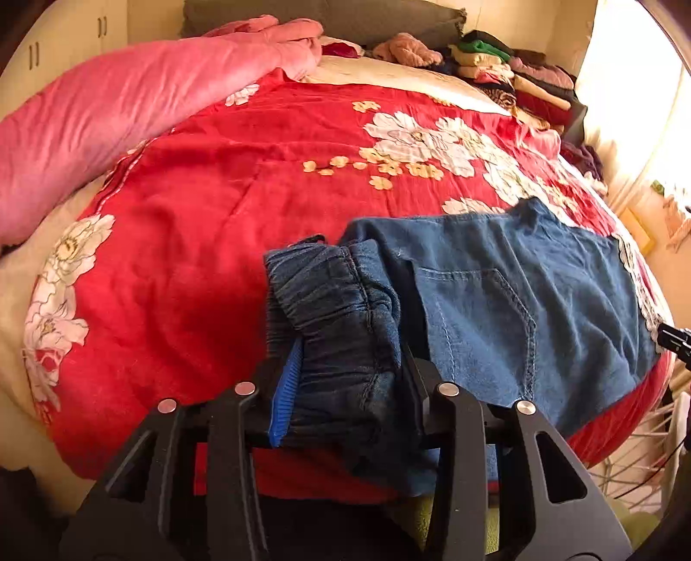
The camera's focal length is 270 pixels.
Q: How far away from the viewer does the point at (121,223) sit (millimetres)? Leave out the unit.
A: 183
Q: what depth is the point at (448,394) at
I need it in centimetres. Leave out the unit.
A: 7.1
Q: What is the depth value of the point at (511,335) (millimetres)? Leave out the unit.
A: 155
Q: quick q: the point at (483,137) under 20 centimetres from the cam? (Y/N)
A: N.
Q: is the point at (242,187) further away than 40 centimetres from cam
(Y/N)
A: N.
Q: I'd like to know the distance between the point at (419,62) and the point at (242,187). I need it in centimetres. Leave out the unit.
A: 165.0
